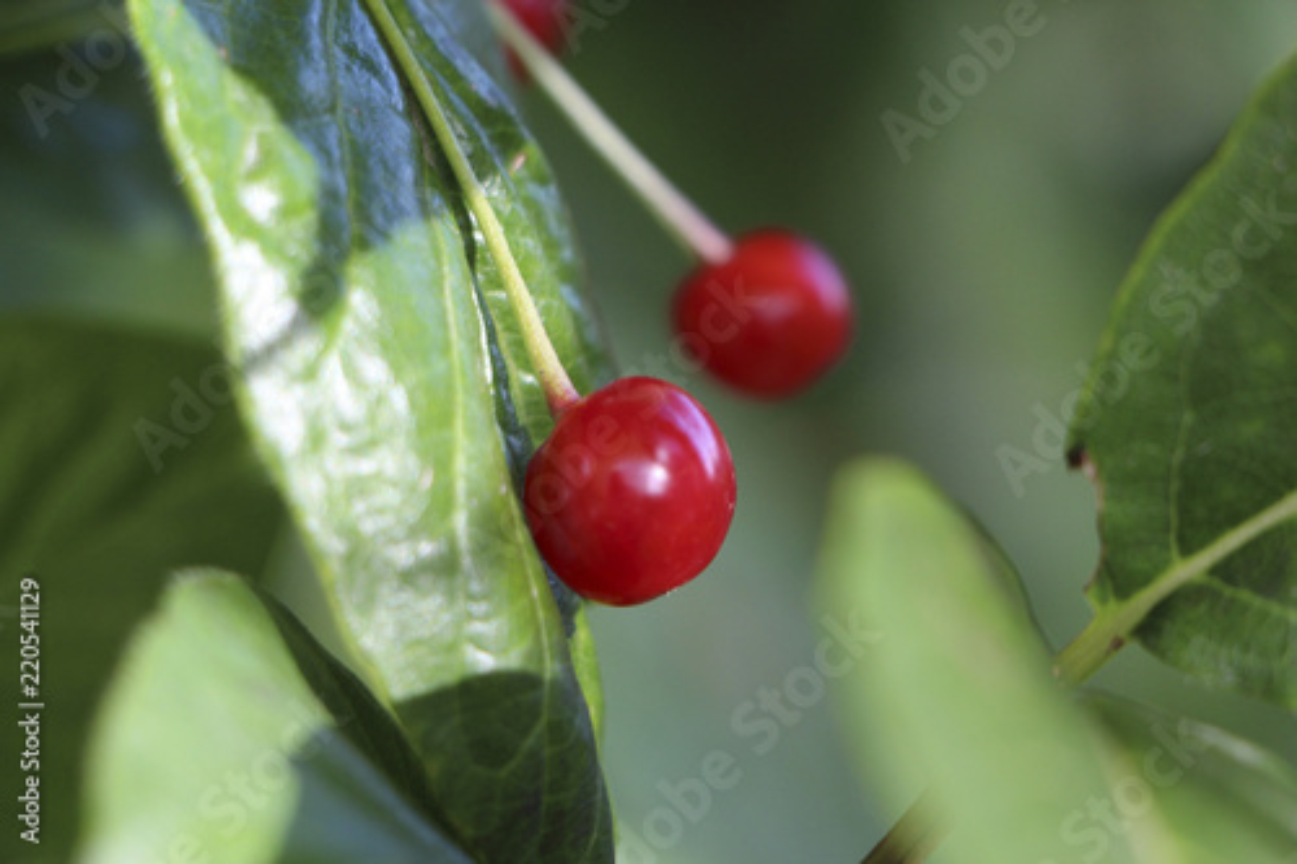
Operator: How far into the scene is the ripe red cherry at column 631, row 491, counting from the camera (centimetres)?
Robot: 8.3 cm or so.
